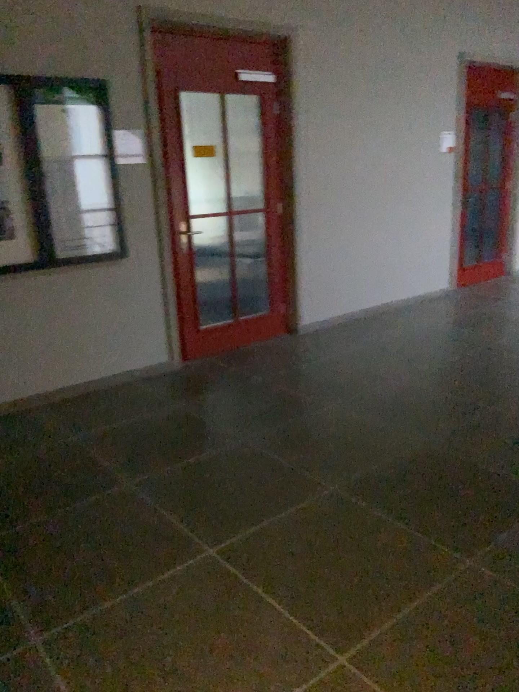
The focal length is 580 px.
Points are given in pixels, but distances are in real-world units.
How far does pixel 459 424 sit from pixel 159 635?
2.06 m

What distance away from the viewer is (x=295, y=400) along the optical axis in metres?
3.68

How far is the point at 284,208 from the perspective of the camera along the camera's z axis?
16.2ft

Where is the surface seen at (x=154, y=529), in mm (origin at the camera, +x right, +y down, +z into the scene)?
(-430, 790, 2385)

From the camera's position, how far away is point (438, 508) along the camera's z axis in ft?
8.03

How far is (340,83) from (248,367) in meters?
2.47

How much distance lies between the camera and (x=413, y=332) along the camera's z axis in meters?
4.97

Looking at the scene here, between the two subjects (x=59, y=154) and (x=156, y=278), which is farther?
(x=156, y=278)

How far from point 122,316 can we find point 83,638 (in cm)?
256

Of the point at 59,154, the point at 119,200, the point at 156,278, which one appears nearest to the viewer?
the point at 59,154

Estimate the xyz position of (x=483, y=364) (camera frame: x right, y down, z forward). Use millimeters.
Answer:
(1615, 190, 4141)

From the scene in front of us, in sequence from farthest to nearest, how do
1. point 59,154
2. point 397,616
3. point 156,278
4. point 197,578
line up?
point 156,278, point 59,154, point 197,578, point 397,616

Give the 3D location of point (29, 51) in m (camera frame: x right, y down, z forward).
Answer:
(-1.35, -1.69, 3.41)

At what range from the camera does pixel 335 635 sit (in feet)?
5.93

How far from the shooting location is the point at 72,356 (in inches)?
155

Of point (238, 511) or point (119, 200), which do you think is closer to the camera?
point (238, 511)

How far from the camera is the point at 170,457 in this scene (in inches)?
119

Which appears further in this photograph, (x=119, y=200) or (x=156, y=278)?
(x=156, y=278)

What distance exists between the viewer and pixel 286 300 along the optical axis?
500 centimetres

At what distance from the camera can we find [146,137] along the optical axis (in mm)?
3951

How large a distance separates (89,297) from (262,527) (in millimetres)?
2215

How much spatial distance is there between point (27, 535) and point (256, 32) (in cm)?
384

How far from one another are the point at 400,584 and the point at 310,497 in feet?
2.09
